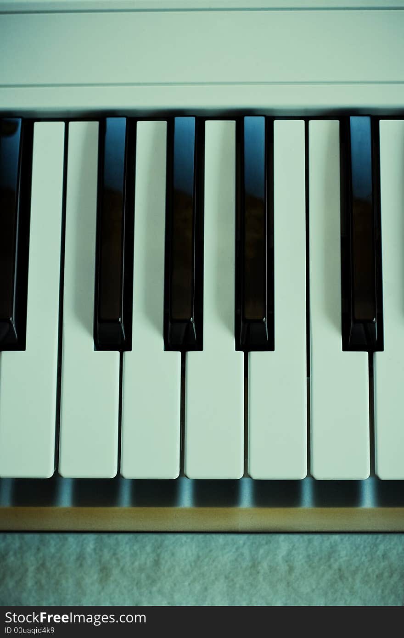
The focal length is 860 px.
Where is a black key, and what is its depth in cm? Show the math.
Position in the image: (115, 234)
Endpoints: (113, 349), (117, 117)
Apparent size = √((117 − 113)² + (349 − 117)²) = 232 px
Physical size ≈ 8.9 cm
Distance from the camera = focal length × physical size / apparent size = 860 × 8.9 / 232 = 33.0 cm
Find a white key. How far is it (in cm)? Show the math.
Position in the image: (327, 340)
Endpoints: (319, 120), (342, 478)
Apparent size = √((342 − 319)² + (478 − 120)²) = 359 px
Physical size ≈ 13.6 cm
Distance from the camera = focal length × physical size / apparent size = 860 × 13.6 / 359 = 32.6 cm
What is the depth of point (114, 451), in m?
0.328
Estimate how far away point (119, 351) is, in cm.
33.2
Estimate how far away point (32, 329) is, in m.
0.334
